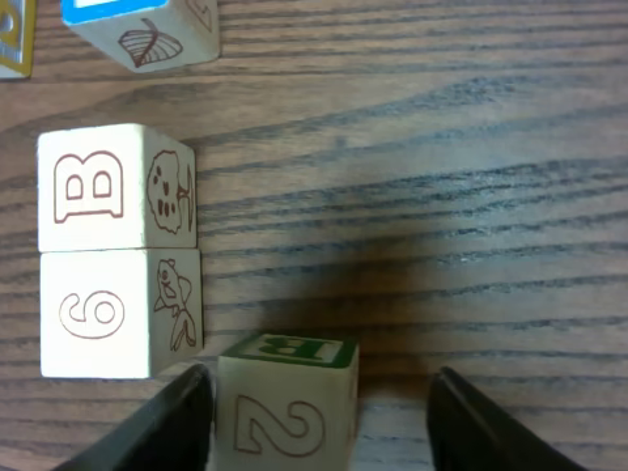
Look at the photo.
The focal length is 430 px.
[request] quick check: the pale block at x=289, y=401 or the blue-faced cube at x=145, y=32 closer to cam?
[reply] Looks like the pale block.
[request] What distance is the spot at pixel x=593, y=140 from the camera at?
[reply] Roughly 109mm from the viewpoint.
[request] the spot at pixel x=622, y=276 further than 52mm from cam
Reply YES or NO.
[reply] YES
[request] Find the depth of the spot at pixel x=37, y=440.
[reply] About 136mm from the camera.
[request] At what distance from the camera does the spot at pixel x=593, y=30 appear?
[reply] The depth is 110mm.
